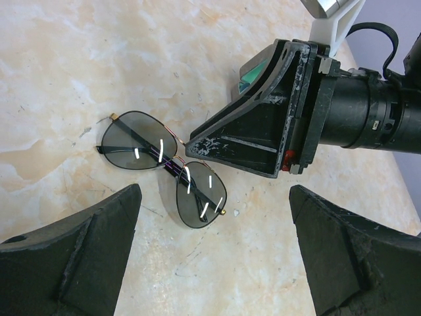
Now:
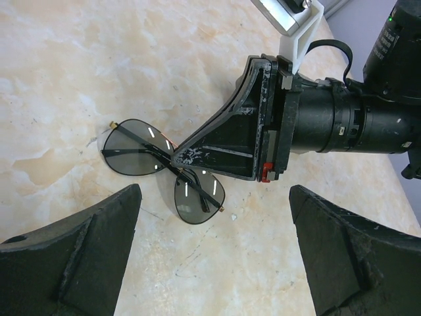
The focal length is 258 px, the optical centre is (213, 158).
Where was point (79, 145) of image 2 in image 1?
[71, 135]
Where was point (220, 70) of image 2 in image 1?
[223, 57]
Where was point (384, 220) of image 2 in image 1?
[386, 215]
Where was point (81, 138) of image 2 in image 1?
[74, 128]
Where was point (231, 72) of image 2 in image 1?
[235, 59]
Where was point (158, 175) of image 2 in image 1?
[158, 170]
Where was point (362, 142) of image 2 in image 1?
moved
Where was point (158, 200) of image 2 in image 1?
[157, 195]
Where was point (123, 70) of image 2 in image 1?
[120, 54]
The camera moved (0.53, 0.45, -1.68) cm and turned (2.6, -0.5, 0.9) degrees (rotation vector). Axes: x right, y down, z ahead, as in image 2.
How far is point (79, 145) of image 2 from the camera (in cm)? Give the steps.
Same point in image 1: (71, 135)
Lens distortion: small
With the camera's turn undone = (71, 135) rotated by (-2.6, 0.5, -0.9) degrees = (74, 149)
Shift in x = 74 − 79 = -5 px, too small to triangulate
Estimated depth ≈ 23.4 cm
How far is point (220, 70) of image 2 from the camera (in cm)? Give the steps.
Same point in image 1: (223, 57)
Lens distortion: small
With the camera's turn undone = (223, 57) rotated by (-2.6, 0.5, -0.9) degrees = (224, 70)
Shift in x = 224 − 220 = 4 px, too small to triangulate
Estimated depth ≈ 39.3 cm
